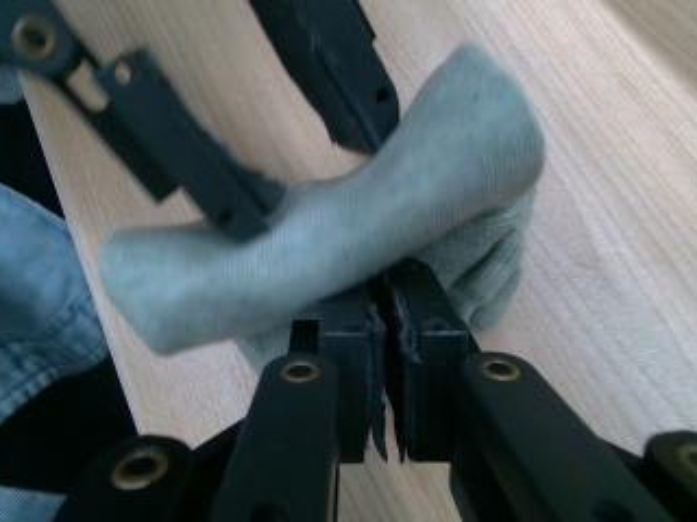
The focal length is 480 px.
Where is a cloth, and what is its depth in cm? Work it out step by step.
Location: (199, 288)
Edge pixels: (133, 326), (529, 111)
Apparent span = √((529 − 133)² + (326 − 111)²) = 451 px
Real span ≈ 7.1 cm
Distance from the camera = focal length × real span ÷ apparent span = 480 × 7.1 ÷ 451 = 7.6 cm
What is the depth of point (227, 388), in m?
0.125
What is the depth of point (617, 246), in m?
0.121
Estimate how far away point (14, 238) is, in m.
0.233
